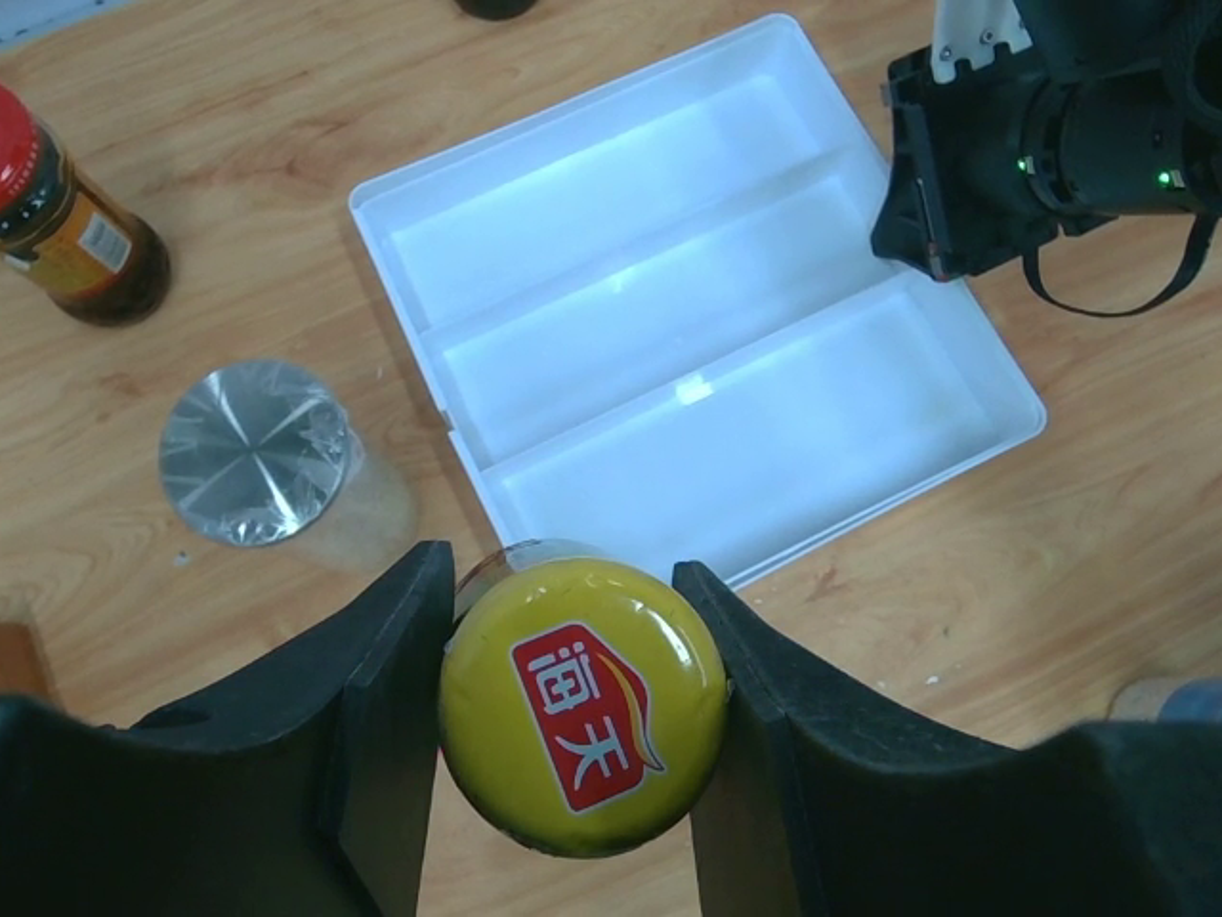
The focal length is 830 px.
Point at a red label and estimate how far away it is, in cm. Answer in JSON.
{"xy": [583, 682], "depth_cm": 9.4}
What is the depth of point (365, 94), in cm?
49.7
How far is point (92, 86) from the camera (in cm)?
50.1
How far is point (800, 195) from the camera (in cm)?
47.8
